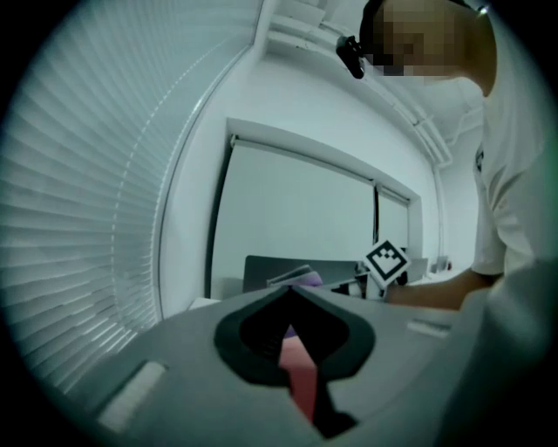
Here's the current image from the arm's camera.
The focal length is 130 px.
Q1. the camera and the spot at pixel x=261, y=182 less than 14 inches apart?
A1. no

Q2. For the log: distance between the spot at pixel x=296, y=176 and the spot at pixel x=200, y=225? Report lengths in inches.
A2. about 27.4 inches

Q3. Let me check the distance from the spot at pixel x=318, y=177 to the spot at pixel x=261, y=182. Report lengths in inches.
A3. about 17.8 inches

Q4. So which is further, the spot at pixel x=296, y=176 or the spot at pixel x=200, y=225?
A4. the spot at pixel x=296, y=176

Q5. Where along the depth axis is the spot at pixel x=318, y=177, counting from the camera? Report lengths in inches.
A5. about 38.6 inches

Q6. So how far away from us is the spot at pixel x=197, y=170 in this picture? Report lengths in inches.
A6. about 19.2 inches

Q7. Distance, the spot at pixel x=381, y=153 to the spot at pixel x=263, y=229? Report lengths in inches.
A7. about 54.9 inches

